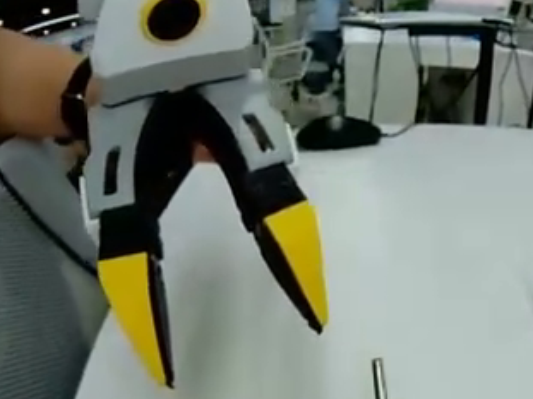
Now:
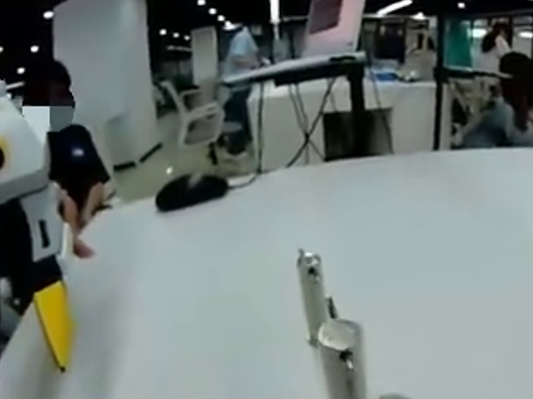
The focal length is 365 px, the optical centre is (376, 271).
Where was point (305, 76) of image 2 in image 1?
[439, 30]
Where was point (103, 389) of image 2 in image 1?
[299, 371]
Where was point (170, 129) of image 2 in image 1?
hidden
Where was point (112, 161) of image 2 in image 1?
hidden
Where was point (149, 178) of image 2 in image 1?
hidden
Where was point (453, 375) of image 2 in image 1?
out of view
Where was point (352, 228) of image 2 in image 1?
out of view
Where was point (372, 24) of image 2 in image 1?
out of view
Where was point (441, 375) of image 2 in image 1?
out of view
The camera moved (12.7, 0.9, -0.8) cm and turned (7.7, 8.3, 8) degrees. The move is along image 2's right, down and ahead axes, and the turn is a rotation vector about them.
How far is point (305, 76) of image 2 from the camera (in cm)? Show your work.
In image 1: (439, 30)
Lens distortion: too large to triangulate
Depth by eye ≈ 65.2 cm
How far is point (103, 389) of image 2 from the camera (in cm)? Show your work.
In image 1: (299, 371)
Lens distortion: too large to triangulate
Depth by eye ≈ 19.0 cm
